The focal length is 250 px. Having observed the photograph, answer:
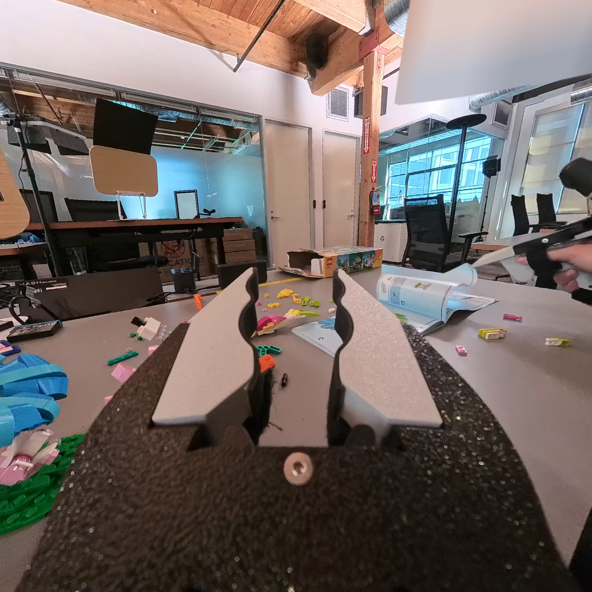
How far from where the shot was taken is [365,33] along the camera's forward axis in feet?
10.189

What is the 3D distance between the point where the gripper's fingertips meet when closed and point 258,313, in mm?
313

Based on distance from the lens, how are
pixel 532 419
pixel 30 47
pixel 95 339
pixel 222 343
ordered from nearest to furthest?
pixel 222 343 → pixel 532 419 → pixel 95 339 → pixel 30 47

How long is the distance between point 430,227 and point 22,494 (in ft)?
7.965

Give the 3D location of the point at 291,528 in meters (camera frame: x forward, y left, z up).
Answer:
(0.042, 0.001, -0.039)

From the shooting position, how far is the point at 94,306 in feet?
1.791

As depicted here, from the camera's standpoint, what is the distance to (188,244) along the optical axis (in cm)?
384.0

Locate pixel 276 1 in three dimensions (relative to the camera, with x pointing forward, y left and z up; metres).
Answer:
(3.069, 0.238, 3.640)

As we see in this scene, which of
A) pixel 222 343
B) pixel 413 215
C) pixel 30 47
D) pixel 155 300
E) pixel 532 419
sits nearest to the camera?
pixel 222 343

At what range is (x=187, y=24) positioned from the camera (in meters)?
3.052

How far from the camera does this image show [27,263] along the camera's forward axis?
1536 millimetres

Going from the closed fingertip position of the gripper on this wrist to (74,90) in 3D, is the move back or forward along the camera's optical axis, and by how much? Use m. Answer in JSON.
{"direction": "forward", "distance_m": 2.690}

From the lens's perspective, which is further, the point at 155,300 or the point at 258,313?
the point at 155,300

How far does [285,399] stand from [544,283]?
1798mm

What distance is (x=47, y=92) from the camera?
2.845 meters

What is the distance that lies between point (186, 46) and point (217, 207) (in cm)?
194.2

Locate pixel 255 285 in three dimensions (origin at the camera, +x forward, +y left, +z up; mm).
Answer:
(126, 21, 5)

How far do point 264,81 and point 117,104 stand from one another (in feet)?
11.401

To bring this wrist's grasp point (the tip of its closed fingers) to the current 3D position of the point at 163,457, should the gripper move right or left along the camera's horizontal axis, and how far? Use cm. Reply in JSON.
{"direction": "left", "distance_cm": 2.9}

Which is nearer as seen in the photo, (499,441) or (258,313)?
(499,441)

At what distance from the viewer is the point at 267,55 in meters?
3.605

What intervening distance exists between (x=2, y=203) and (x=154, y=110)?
3893 mm

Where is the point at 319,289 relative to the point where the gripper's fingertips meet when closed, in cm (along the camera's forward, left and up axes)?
(44.7, -5.7, 0.1)

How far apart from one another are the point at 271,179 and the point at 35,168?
295.1 cm

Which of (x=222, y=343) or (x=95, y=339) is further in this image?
(x=95, y=339)

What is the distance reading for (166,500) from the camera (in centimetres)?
4.5

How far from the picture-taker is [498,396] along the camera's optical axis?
22.7 cm
